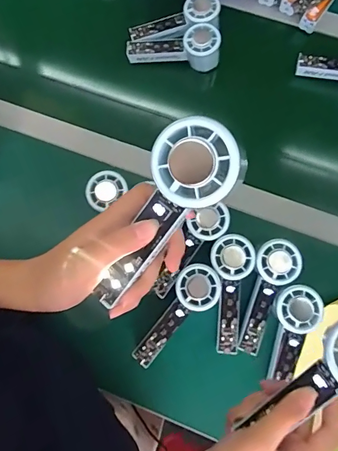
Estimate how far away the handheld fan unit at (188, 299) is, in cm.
51.0
